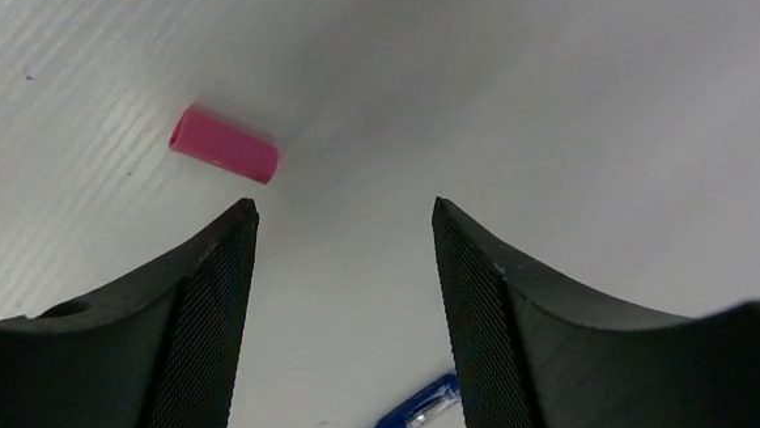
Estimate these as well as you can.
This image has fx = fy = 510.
the blue pen lateral position vs fingertips: Right 39 millimetres
